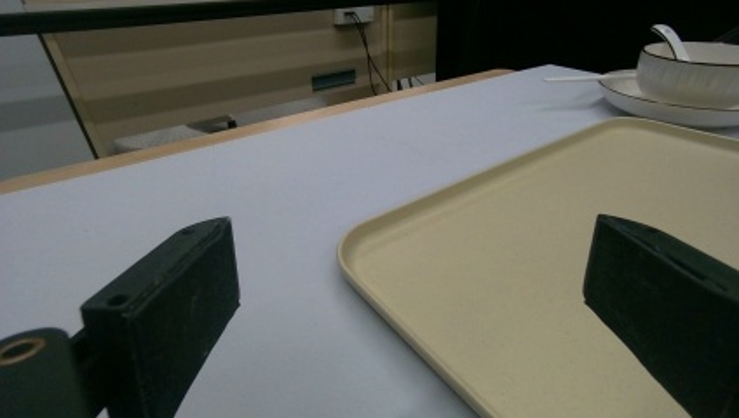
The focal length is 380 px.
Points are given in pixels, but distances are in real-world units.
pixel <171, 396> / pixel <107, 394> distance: 1.2 centimeters
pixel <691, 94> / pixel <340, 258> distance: 39.8 centimeters
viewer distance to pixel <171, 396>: 6.8 centimeters
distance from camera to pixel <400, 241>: 24.7 centimeters
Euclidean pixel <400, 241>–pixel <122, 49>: 123.5 centimeters
